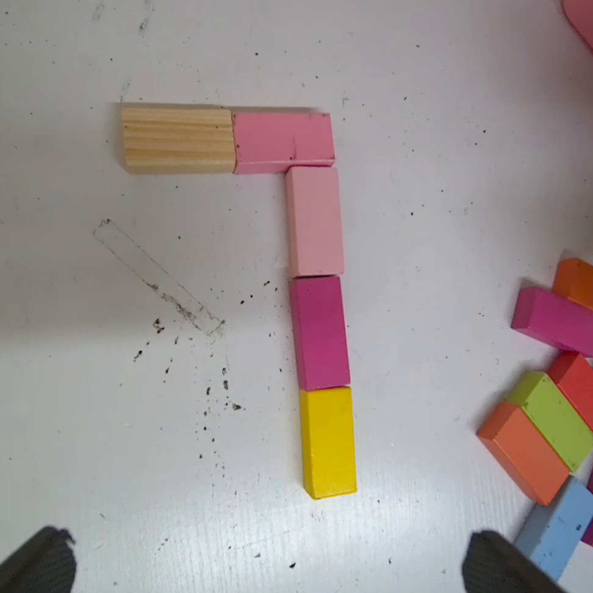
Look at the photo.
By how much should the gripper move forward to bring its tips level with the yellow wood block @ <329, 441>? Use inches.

4.6 in ahead.

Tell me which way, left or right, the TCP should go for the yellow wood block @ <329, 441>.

Going by the photo, right.

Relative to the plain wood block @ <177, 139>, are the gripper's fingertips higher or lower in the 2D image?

In the 2D image, the gripper's fingertips appear lower than the plain wood block @ <177, 139>.

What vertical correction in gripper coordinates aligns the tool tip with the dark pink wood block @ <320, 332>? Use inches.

The gripper's vertical error to the dark pink wood block @ <320, 332>, expressed in its own frame, is 1.0 in down.

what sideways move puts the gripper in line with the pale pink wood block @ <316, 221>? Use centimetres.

Looks like 2.7 cm right.

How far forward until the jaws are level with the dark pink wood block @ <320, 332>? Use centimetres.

Estimated 14.7 cm.

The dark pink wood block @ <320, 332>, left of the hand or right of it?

Looks like right.

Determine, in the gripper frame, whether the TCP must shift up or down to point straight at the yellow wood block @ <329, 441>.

In the gripper's frame, pointing straight at the yellow wood block @ <329, 441> requires the gripper to move down.

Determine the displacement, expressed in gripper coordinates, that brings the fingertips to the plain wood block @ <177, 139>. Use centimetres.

In the end effector's own frame, reaching the plain wood block @ <177, 139> takes a move of 5.1 cm left, 6.9 cm up and 17.9 cm forward.

